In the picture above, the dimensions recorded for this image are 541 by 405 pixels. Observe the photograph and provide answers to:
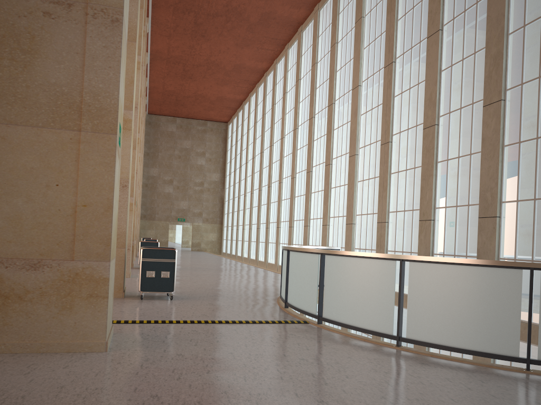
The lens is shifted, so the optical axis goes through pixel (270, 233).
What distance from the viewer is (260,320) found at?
36.6 feet

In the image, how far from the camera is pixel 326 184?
89.2 feet

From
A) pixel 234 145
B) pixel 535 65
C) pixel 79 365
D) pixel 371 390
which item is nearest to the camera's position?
pixel 371 390

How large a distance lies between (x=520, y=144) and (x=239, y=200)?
40.3 m

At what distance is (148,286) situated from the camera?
13.7 meters

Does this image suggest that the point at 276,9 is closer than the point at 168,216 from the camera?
Yes

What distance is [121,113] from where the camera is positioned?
8.50 meters

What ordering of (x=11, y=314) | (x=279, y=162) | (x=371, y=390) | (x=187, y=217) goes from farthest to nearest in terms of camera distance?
1. (x=187, y=217)
2. (x=279, y=162)
3. (x=11, y=314)
4. (x=371, y=390)

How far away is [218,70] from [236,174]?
47.1 ft

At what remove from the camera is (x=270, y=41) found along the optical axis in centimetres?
3622

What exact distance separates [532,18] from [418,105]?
5.67 metres

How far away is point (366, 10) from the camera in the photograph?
77.1 feet

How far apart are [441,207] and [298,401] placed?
12822 mm

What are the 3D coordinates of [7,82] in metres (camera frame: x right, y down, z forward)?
(-4.06, -2.33, 7.21)

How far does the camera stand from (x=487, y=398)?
20.0 feet

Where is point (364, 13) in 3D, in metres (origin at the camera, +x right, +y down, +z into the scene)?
(4.75, -11.14, 23.68)

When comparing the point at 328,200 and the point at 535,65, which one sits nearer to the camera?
the point at 535,65

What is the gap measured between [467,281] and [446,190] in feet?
30.1

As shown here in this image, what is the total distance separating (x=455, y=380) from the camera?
6.85 meters

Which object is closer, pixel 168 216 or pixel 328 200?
pixel 328 200

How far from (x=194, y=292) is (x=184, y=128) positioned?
48623 millimetres

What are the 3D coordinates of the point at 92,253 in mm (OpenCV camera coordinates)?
(-2857, 334, 7490)

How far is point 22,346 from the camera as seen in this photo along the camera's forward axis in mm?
7197
